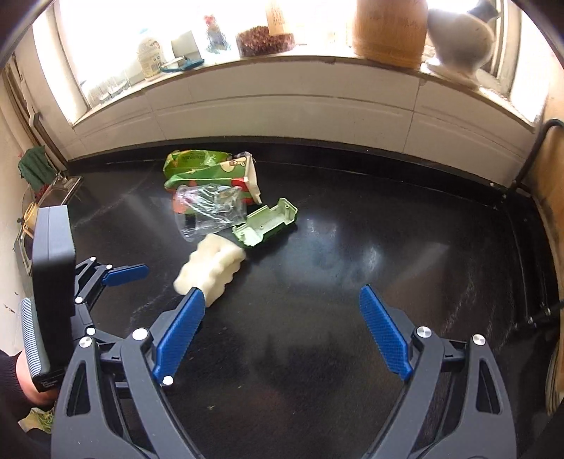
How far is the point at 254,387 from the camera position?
0.174 m

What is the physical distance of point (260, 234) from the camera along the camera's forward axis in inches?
9.85

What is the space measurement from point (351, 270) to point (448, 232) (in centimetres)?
16.1

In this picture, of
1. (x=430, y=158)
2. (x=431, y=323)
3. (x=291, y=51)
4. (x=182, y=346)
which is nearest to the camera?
(x=182, y=346)

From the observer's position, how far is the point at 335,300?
0.711 ft

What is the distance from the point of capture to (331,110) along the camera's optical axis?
0.256 metres

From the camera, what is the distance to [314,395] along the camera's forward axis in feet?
0.540

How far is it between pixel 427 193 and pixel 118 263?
50.1 centimetres

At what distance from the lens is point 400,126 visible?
9.43 inches

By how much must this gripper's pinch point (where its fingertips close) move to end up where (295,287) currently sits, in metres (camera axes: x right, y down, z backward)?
(0.012, 0.023, -0.100)

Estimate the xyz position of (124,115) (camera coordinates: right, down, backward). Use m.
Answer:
(-0.351, -0.256, -0.326)

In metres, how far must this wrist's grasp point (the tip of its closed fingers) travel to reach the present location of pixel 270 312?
0.101

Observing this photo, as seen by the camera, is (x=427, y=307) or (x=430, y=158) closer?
(x=427, y=307)

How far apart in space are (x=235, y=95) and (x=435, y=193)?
13.43 inches

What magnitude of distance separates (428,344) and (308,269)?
0.181 m

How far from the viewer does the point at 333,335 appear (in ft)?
0.644

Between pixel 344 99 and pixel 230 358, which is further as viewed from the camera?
pixel 344 99

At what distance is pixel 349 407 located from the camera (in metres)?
0.152

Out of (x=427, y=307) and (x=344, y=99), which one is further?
(x=344, y=99)

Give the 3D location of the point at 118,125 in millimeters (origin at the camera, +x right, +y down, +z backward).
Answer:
(-392, -252, -355)

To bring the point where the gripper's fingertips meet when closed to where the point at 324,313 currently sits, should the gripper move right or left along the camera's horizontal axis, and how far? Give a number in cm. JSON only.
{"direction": "right", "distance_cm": 4.1}

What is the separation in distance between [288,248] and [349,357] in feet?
0.465

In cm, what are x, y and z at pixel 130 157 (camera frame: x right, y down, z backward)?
(-39.0, -19.0, -42.5)

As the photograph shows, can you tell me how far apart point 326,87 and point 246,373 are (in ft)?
1.122

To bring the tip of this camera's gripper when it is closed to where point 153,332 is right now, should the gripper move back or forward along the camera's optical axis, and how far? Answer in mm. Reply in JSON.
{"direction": "back", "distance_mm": 58}

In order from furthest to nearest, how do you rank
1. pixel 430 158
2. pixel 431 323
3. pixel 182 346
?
pixel 430 158
pixel 431 323
pixel 182 346

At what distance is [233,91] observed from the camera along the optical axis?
0.862 ft
